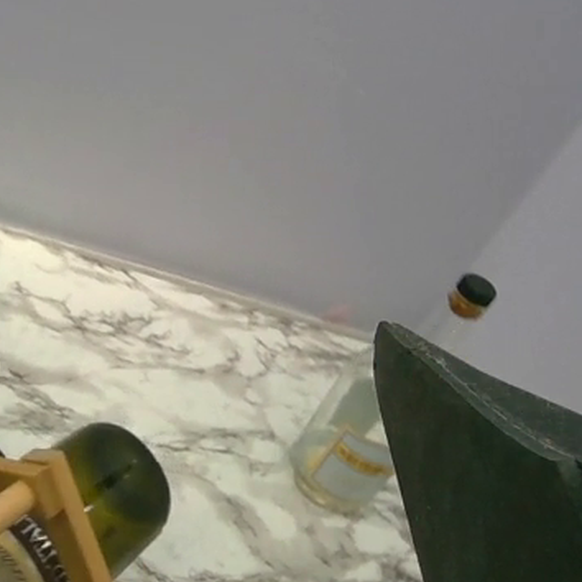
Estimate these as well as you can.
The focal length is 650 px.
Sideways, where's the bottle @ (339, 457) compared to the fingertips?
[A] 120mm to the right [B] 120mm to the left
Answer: A
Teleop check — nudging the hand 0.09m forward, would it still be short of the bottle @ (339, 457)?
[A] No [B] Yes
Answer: B
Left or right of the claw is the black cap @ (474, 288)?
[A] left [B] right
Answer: B
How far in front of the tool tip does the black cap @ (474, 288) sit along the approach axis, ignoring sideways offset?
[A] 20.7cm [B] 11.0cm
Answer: A
